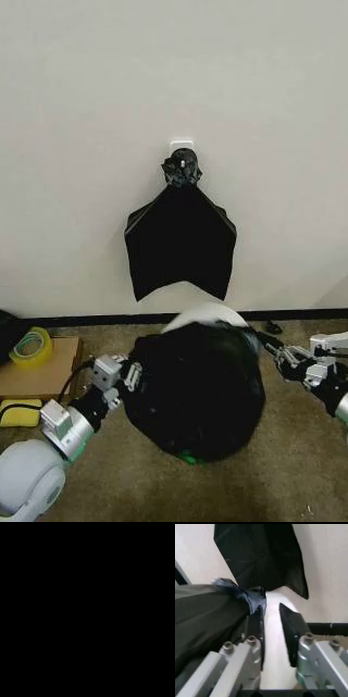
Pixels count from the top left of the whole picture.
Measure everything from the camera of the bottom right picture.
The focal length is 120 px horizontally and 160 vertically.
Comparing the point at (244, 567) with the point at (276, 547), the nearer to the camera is the point at (276, 547).
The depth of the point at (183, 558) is 25.5 inches.
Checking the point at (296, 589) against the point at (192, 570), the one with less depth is the point at (296, 589).
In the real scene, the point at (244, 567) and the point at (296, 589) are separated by 7.9 inches, point to point.
